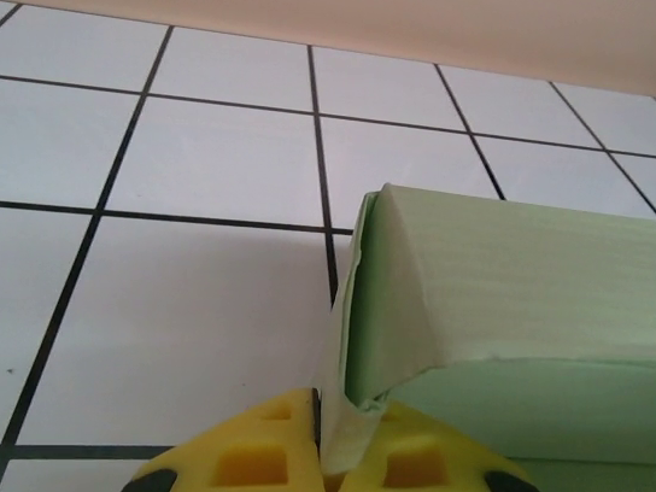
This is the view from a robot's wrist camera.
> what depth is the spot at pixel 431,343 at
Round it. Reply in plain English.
The camera is separated from the spot at pixel 431,343 by 7 cm.
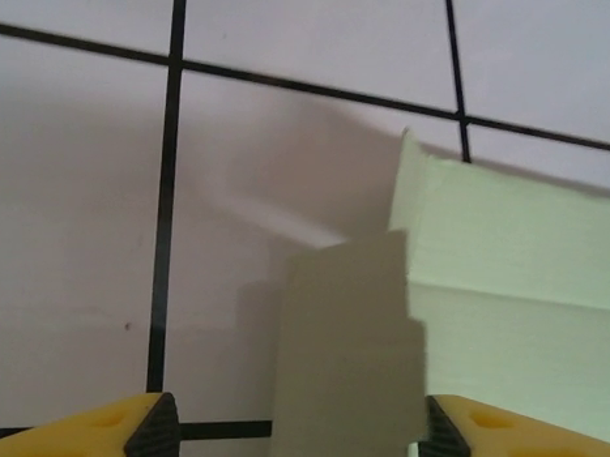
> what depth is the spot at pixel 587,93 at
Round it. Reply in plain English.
The camera is separated from the spot at pixel 587,93 by 21 cm.
